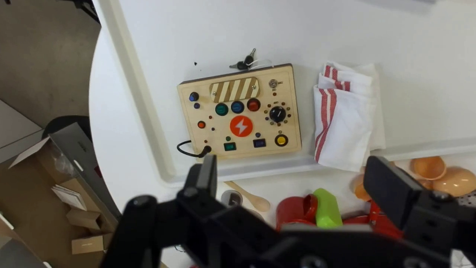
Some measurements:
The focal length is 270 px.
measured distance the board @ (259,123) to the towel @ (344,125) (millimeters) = 135
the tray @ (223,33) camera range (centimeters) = 44.5
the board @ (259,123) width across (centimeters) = 19.4
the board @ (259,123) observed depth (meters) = 0.465
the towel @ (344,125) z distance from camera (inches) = 16.2
